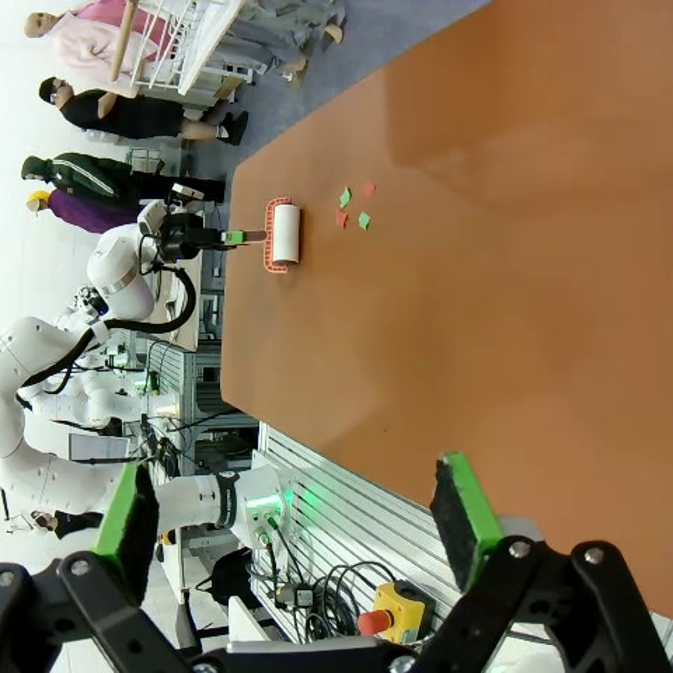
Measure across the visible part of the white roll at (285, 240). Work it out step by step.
Physical size ≈ 10.6 cm
Endpoints: (285, 263), (287, 204)
Apparent size = √((287 - 285)² + (263 - 204)²) = 59 px
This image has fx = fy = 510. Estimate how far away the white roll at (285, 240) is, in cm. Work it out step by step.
Depth = focal length · physical size / apparent size = 510 · 10.6 / 59 = 91.6 cm
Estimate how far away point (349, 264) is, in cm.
74.8
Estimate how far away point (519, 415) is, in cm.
46.3
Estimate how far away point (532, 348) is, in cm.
45.1
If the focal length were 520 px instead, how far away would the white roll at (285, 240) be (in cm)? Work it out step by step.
Depth = focal length · physical size / apparent size = 520 · 10.6 / 59 = 93.4 cm
